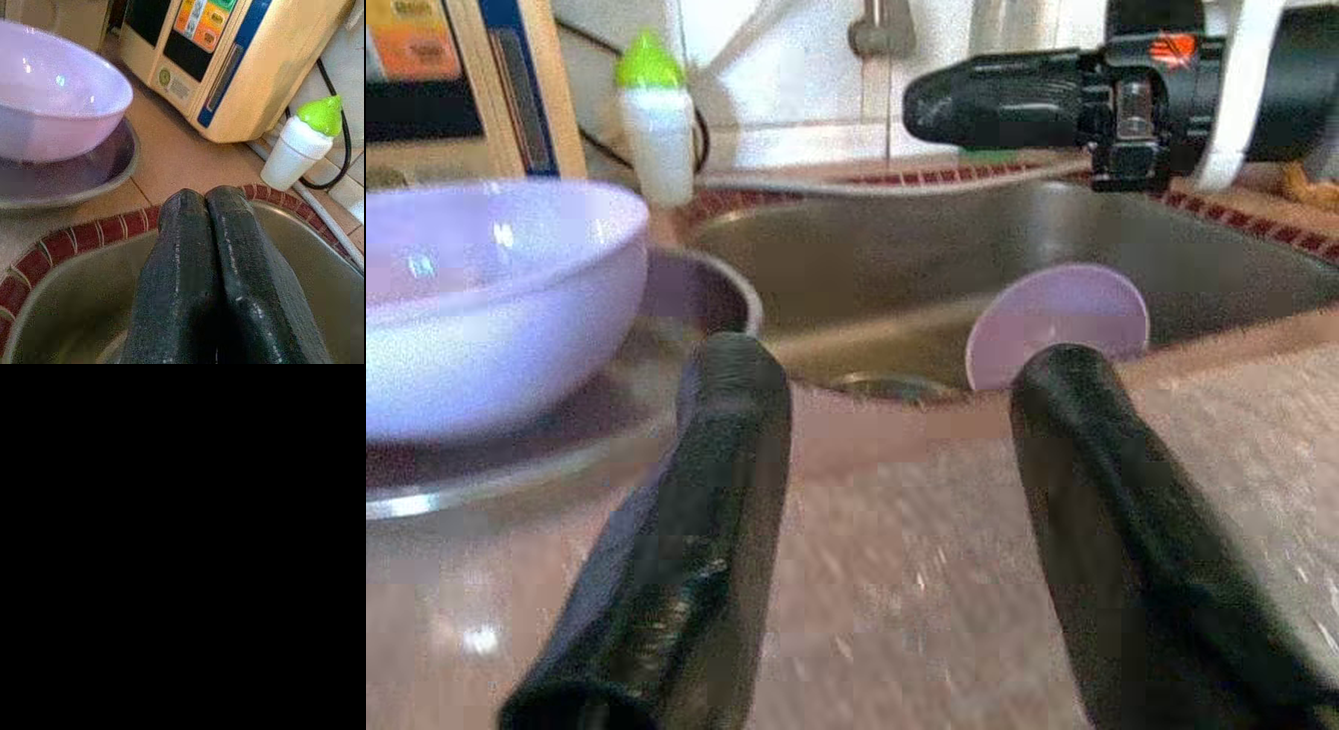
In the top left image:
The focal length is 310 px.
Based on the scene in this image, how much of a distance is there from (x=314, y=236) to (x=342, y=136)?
0.14 meters

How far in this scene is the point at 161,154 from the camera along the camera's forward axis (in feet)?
1.02

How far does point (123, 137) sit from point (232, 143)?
0.615 feet

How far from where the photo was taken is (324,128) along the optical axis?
1.001ft

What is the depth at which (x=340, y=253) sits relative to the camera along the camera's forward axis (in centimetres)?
31.9

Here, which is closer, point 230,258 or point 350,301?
point 230,258

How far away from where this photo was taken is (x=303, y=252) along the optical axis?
33.8 cm

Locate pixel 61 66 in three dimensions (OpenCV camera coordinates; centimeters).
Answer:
(-10.3, -9.9, 25.9)

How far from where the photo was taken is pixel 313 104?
313mm

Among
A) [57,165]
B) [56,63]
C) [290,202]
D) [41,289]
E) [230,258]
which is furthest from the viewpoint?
[290,202]

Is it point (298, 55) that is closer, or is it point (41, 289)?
point (41, 289)

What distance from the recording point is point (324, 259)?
1.071 ft

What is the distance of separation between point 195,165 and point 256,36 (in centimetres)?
13.6

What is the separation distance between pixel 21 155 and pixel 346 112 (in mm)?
366

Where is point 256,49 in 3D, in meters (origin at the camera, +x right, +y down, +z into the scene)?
(0.068, -0.123, 0.279)

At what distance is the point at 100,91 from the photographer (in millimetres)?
253

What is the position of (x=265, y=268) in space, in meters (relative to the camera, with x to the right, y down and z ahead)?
(0.016, 0.017, 0.061)

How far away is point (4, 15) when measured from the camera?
0.31m

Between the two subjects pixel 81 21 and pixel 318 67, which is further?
pixel 318 67

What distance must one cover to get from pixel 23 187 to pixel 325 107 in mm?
281

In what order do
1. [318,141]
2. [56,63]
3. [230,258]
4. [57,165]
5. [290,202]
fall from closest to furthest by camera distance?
1. [230,258]
2. [57,165]
3. [56,63]
4. [318,141]
5. [290,202]

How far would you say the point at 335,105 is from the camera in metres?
0.31

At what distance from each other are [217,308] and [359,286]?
0.31m
